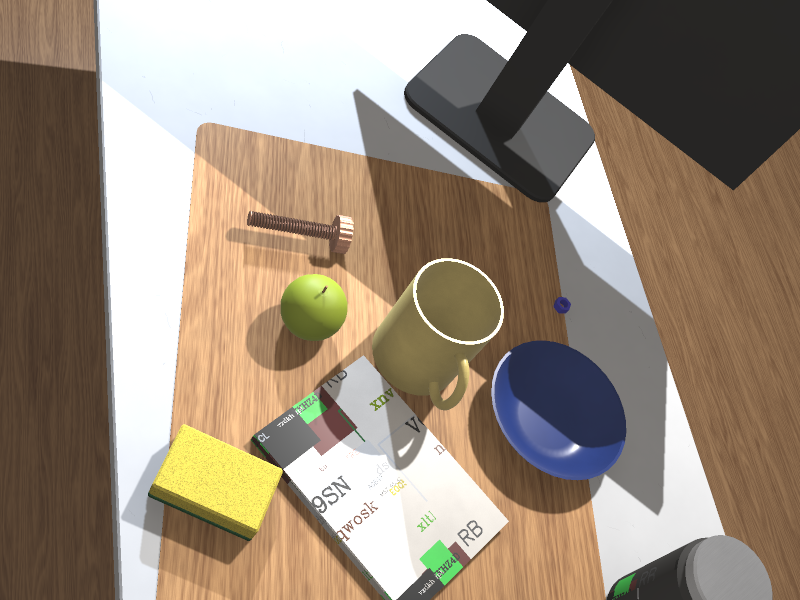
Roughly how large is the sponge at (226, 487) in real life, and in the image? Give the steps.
Real size ≈ 9.4 cm
Edges: (164, 459), (268, 506)
Size in the image = √((268 − 164)² + (506 − 459)²) = 114 px
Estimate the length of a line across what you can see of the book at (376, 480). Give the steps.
Real size ≈ 20.7 cm
Edges: (304, 398), (456, 572)
Size in the image = √((456 − 304)² + (572 − 398)²) = 231 px
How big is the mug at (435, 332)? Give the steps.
Real size ≈ 13.8 cm
Edges: (404, 391), (472, 265)
Size in the image = √((472 − 404)² + (391 − 265)²) = 143 px
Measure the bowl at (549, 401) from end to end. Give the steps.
Real size ≈ 15.1 cm
Edges: (504, 356), (612, 464)
Size in the image = √((612 − 504)² + (464 − 356)²) = 153 px
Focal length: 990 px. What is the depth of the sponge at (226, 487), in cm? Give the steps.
Distance from the camera = focal length × real size / size in the image = 990 × 9.4 / 114 = 81.6 cm
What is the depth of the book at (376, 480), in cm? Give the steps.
Distance from the camera = focal length × real size / size in the image = 990 × 20.7 / 231 = 88.7 cm
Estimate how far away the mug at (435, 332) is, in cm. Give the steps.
Distance from the camera = focal length × real size / size in the image = 990 × 13.8 / 143 = 95.5 cm
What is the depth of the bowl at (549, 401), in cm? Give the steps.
Distance from the camera = focal length × real size / size in the image = 990 × 15.1 / 153 = 97.7 cm
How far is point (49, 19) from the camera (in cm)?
189.2
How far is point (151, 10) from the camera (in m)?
1.094
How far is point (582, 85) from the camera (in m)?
2.388
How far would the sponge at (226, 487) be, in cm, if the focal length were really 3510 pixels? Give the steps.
Distance from the camera = focal length × real size / size in the image = 3510 × 9.4 / 114 = 289.4 cm
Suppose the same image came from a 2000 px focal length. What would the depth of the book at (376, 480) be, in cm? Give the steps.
Distance from the camera = focal length × real size / size in the image = 2000 × 20.7 / 231 = 179.2 cm
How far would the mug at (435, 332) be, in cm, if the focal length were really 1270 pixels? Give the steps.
Distance from the camera = focal length × real size / size in the image = 1270 × 13.8 / 143 = 122.6 cm
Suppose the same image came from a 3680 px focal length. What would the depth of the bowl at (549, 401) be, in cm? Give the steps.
Distance from the camera = focal length × real size / size in the image = 3680 × 15.1 / 153 = 363.2 cm
